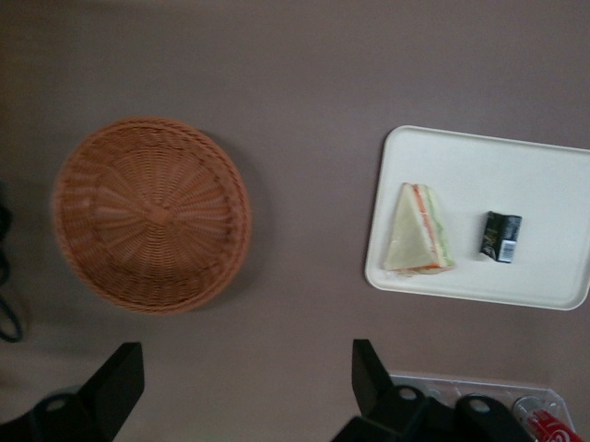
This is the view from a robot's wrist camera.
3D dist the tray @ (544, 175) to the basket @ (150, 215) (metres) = 0.63
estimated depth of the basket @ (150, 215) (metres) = 0.57
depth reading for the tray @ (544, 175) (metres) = 0.57
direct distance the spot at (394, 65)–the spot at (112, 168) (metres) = 0.46
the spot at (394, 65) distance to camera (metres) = 0.54
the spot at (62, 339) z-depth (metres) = 0.60
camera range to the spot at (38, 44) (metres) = 0.53
